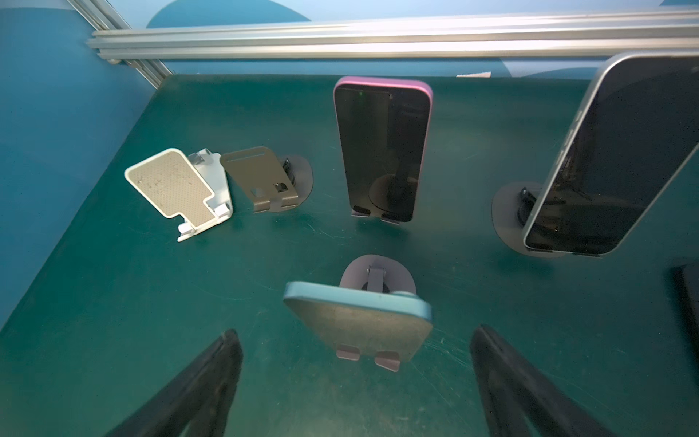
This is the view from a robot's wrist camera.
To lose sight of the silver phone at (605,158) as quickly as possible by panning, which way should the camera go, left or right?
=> left
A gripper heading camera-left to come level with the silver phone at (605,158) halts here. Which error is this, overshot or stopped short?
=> overshot
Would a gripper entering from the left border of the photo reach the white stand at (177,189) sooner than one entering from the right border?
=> yes
